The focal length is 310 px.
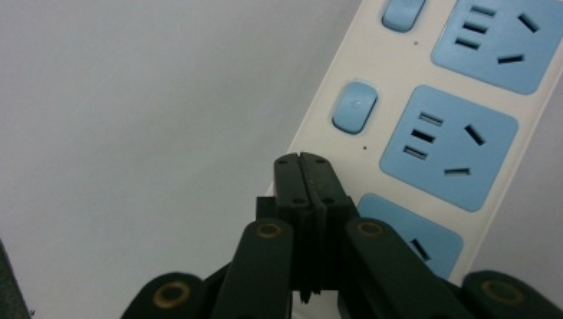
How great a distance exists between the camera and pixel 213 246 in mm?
147

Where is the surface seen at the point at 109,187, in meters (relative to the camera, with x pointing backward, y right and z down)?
(-0.164, -0.092, 0.015)

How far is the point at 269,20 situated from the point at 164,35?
0.199ft

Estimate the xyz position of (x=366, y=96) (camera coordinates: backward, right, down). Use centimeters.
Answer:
(-11.1, 3.0, -2.2)

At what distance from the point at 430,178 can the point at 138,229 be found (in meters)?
0.14

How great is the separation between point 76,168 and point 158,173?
5.2 centimetres

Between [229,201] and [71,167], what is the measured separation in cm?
9.7

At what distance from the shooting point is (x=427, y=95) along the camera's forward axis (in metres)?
0.11

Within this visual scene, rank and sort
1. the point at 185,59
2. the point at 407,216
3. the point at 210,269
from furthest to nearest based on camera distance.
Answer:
the point at 185,59, the point at 210,269, the point at 407,216

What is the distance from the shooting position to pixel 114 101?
17.2cm

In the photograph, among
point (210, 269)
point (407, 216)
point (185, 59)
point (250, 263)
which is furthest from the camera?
point (185, 59)

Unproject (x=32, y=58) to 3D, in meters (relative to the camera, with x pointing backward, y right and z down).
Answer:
(-0.190, -0.156, -0.063)

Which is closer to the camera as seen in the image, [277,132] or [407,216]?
[407,216]

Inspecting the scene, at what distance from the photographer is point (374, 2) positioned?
0.389ft

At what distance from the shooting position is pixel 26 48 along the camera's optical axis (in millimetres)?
192

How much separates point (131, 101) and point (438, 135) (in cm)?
15.2

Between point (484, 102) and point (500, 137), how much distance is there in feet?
0.04

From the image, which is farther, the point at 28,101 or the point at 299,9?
the point at 28,101

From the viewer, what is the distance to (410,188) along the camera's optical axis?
10.5 cm

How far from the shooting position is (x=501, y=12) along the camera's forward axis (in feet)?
0.35

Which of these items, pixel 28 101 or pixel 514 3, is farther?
pixel 28 101

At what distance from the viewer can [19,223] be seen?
0.563 ft

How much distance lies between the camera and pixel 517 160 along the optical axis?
0.331 feet
